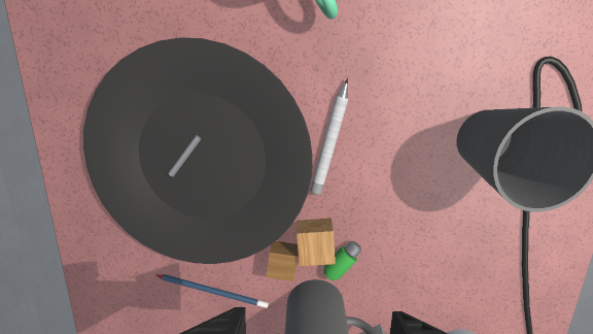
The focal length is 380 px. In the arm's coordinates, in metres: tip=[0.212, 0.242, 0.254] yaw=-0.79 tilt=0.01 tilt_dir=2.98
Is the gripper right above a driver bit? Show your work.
Driver bit: pixel (184, 156)
Going straight down, the gripper lands at: (311, 175)
Error right in the image ≈ -0.134 m
Error up in the image ≈ 0.019 m
Image right, in the arm's axes = (cos(yaw), sin(yaw)) = (cos(-0.79), sin(-0.79)) = (0.704, -0.710)
Image up, in the arm's axes = (-sin(yaw), cos(yaw)) = (0.710, 0.704)
Move = error right × image right + error up × image up = -0.134 × (0.704, -0.710) + 0.019 × (0.710, 0.704) = (-0.081, 0.109) m
Goal = tip + move = (0.212, 0.242) + (-0.081, 0.109) = (0.131, 0.351) m
Distance to move = √((-0.081)² + 0.109²) = 0.136 m
Lined up (within 0.02 m)? 0.136 ≥ 0.02, so no
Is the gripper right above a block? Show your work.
Block: pixel (282, 261)
Going straight down, the gripper lands at: (311, 175)
Error right in the image ≈ -0.029 m
Error up in the image ≈ -0.090 m
Image right, in the arm's axes = (cos(yaw), sin(yaw)) = (cos(-0.79), sin(-0.79)) = (0.704, -0.710)
Image up, in the arm's axes = (-sin(yaw), cos(yaw)) = (0.710, 0.704)
Move = error right × image right + error up × image up = -0.029 × (0.704, -0.710) + (-0.090) × (0.710, 0.704) = (-0.084, -0.043) m
Goal = tip + move = (0.212, 0.242) + (-0.084, -0.043) = (0.128, 0.199) m
Distance to move = √((-0.084)² + (-0.043)²) = 0.094 m
Lined up (within 0.02 m)? 0.094 ≥ 0.02, so no
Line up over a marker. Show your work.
Marker: pixel (329, 139)
Going straight down, the gripper lands at: (311, 175)
Error right in the image ≈ 0.017 m
Error up in the image ≈ 0.042 m
Image right, in the arm's axes = (cos(yaw), sin(yaw)) = (cos(-0.79), sin(-0.79)) = (0.704, -0.710)
Image up, in the arm's axes = (-sin(yaw), cos(yaw)) = (0.710, 0.704)
Move = error right × image right + error up × image up = 0.017 × (0.704, -0.710) + 0.042 × (0.710, 0.704) = (0.042, 0.017) m
Goal = tip + move = (0.212, 0.242) + (0.042, 0.017) = (0.254, 0.259) m
Distance to move = √(0.042² + 0.017²) = 0.045 m
Already lined up (within 0.02 m)? 0.045 ≥ 0.02, so no
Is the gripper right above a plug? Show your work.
Plug: pixel (343, 261)
Going straight down, the gripper lands at: (311, 175)
Error right in the image ≈ 0.040 m
Error up in the image ≈ -0.092 m
Image right, in the arm's axes = (cos(yaw), sin(yaw)) = (cos(-0.79), sin(-0.79)) = (0.704, -0.710)
Image up, in the arm's axes = (-sin(yaw), cos(yaw)) = (0.710, 0.704)
Move = error right × image right + error up × image up = 0.040 × (0.704, -0.710) + (-0.092) × (0.710, 0.704) = (-0.037, -0.093) m
Goal = tip + move = (0.212, 0.242) + (-0.037, -0.093) = (0.175, 0.149) m
Distance to move = √((-0.037)² + (-0.093)²) = 0.100 m
Lined up (within 0.02 m)? 0.100 ≥ 0.02, so no
